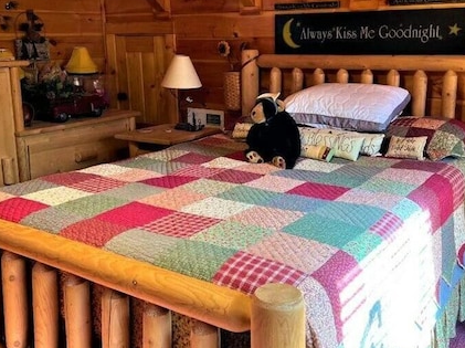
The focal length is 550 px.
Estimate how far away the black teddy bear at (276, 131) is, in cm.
251.2
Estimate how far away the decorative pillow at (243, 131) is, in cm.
295.3
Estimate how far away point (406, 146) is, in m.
2.490
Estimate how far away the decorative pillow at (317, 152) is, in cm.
251.2
